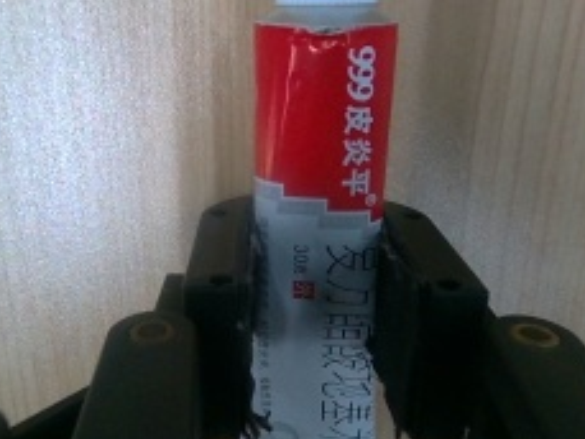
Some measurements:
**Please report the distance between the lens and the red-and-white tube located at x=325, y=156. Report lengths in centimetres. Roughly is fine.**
Looking through the camera, the red-and-white tube located at x=325, y=156 is about 8 cm away.

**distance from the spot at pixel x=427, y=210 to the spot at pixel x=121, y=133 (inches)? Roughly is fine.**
As the crow flies, the spot at pixel x=427, y=210 to the spot at pixel x=121, y=133 is 2 in.

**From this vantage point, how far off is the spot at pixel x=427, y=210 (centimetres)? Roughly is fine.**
From the viewpoint of this photo, the spot at pixel x=427, y=210 is 10 cm away.

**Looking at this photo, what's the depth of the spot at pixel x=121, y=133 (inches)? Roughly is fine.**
The spot at pixel x=121, y=133 lies at roughly 4 in from the camera.

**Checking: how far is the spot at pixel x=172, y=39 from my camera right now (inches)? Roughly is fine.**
The estimated depth of the spot at pixel x=172, y=39 from the camera is 4 in.

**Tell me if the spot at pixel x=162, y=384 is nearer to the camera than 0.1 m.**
yes

